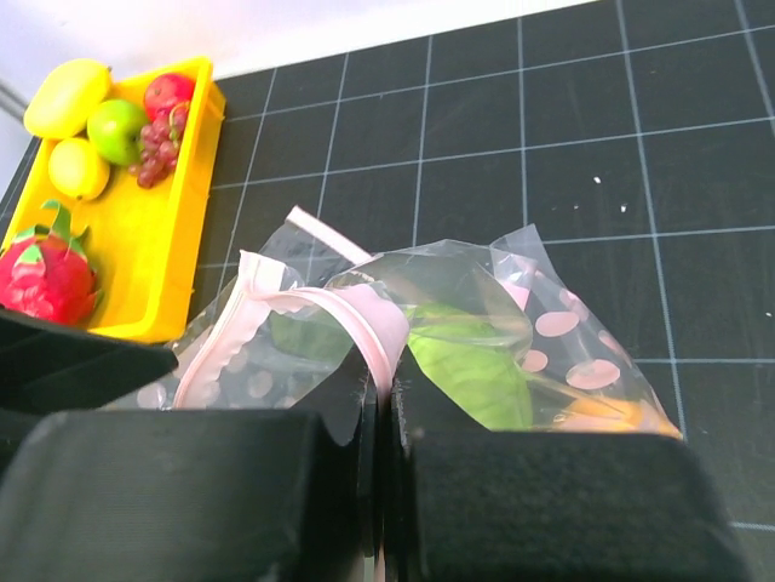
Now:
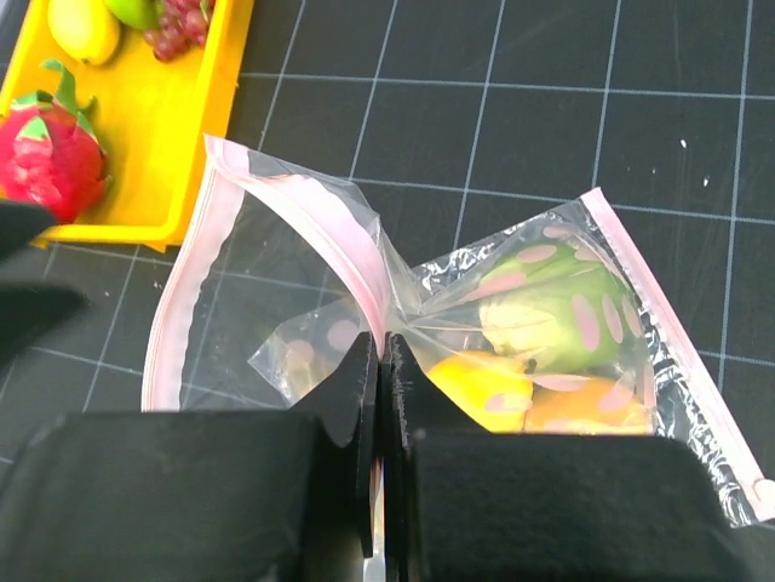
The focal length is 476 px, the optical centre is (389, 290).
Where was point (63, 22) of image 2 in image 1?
[61, 169]
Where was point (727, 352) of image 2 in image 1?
[676, 356]
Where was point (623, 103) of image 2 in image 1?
[539, 156]
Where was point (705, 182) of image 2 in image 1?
[623, 209]
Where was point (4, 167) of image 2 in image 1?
[3, 291]
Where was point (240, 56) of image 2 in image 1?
[210, 173]
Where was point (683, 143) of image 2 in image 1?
[597, 179]
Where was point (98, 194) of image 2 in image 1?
[89, 306]
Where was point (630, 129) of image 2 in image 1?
[549, 176]
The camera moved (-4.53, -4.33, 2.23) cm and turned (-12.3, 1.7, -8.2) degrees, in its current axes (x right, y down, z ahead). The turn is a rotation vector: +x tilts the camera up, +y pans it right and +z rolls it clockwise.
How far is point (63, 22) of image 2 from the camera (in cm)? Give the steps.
In image 1: (61, 169)
Lens distortion: small
Corrected for the turn = (61, 169) rotated by (12.3, -1.7, 8.2) degrees = (38, -6)
Parallax in y = -6 - 22 = -28 px
Pixels from centre = -6 - 290 = -296 px
Depth = (focal length * move down - pixels from centre * move ahead) / parallax = (476 * (-4.33) - (-296) * 2.23) / (-28) = (-2061.08 - (-660.08)) / (-28) = -1401 / (-28) = 50.0 cm
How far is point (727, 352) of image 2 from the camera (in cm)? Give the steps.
In image 1: (676, 356)
Lens distortion: small
Corrected for the turn = (676, 356) rotated by (12.3, -1.7, 8.2) degrees = (648, 291)
Parallax in x = 648 - 727 = -79 px
Pixels from centre = 648 - 389 = 259 px
Depth = (focal length * move right - pixels from centre * move ahead) / parallax = (476 * (-4.53) - 259 * 2.23) / (-79) = (-2156.28 - 577.57) / (-79) = -2733.85 / (-79) = 34.6 cm
